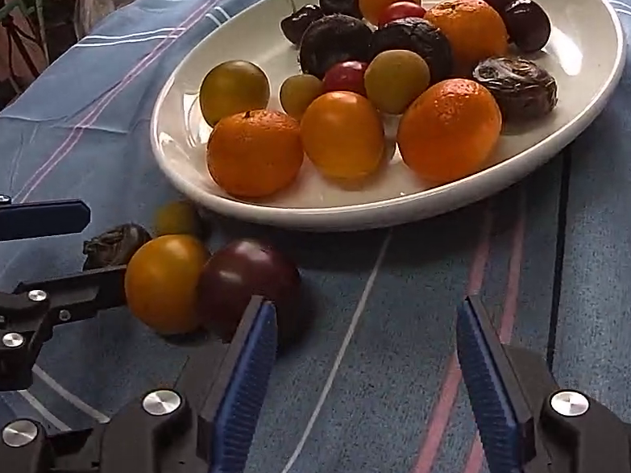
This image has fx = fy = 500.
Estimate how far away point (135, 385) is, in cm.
17.1
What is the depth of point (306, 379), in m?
0.159
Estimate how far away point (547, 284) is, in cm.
16.3
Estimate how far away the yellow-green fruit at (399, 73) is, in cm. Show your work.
Real size ~ 2.9 cm
Opposite edges: (372, 102), (418, 54)
Size in pixels = sqrt((418 - 372)**2 + (102 - 54)**2) = 66 px
Depth = focal length * real size / size in pixels = 500 * 2.9 / 66 = 22.0 cm
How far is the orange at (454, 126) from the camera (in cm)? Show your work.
Real size ~ 4.3 cm
Opposite edges: (412, 169), (489, 92)
Size in pixels = sqrt((489 - 412)**2 + (169 - 92)**2) = 109 px
Depth = focal length * real size / size in pixels = 500 * 4.3 / 109 = 19.7 cm
